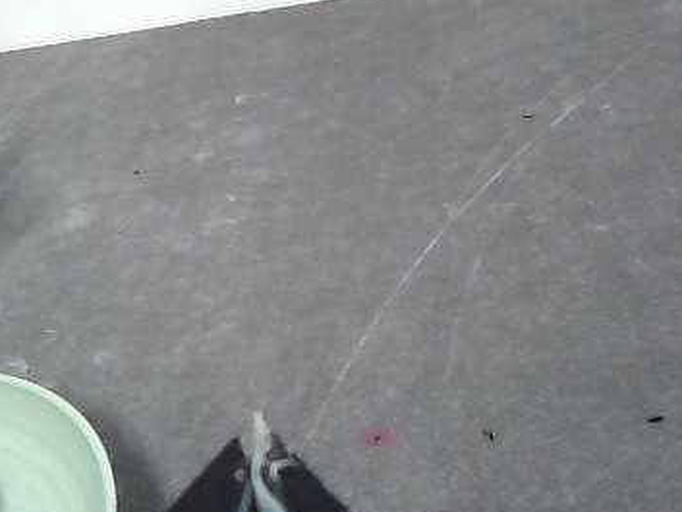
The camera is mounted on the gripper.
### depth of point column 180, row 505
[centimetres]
Looks like 10.2 centimetres.

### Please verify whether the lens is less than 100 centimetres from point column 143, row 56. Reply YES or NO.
YES.

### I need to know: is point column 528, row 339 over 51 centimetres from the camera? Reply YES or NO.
NO.

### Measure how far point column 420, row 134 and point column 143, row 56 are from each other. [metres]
approx 0.310 metres

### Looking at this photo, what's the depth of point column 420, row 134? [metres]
Point column 420, row 134 sits about 0.491 metres away.

